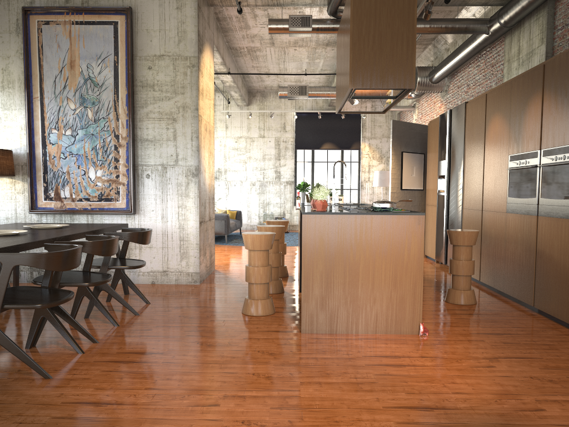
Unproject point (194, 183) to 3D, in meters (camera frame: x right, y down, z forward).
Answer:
(-1.40, -0.72, 7.64)

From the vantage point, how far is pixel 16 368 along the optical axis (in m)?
4.06

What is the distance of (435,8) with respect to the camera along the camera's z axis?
1020cm

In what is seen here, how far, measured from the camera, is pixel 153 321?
556 cm

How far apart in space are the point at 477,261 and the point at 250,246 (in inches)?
162

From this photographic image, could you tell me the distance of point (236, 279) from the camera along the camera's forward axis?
324 inches

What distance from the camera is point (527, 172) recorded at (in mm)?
6243

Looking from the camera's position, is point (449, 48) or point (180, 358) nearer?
point (180, 358)

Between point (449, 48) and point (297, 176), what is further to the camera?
point (297, 176)

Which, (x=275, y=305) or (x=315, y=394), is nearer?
(x=315, y=394)

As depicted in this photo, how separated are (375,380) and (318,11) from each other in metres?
8.73

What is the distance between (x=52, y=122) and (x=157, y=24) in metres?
2.20

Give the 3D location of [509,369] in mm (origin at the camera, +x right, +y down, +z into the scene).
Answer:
(1875, 1165, 4099)

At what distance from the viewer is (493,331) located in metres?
5.22

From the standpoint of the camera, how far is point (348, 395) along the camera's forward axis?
3.55 meters

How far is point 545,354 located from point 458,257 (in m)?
2.15

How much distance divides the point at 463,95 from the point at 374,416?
9.83 meters

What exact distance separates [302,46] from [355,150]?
6.41 meters

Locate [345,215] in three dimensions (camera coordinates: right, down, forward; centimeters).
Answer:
(62, -14, 501)

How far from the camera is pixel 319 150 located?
18.7 m

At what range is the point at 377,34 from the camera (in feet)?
16.2

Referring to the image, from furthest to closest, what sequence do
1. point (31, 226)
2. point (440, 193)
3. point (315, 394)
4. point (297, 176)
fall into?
point (297, 176), point (440, 193), point (31, 226), point (315, 394)

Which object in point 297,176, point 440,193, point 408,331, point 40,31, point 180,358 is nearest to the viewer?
point 180,358
